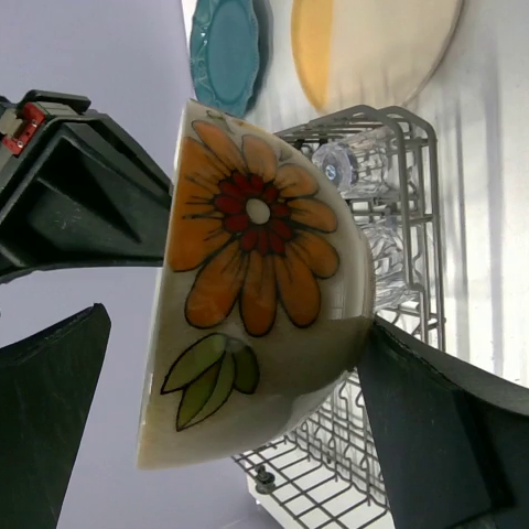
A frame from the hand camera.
### Should the gripper move to the right or to the left in order to pull away from the flower bowl at (263, 297)?
Left

### Camera directions only: what left/right, up/down and forward/back move takes the flower bowl at (263, 297) to the orange flower at (249, 219)?
Left 0.3 centimetres; up 1.7 centimetres; forward 0.3 centimetres

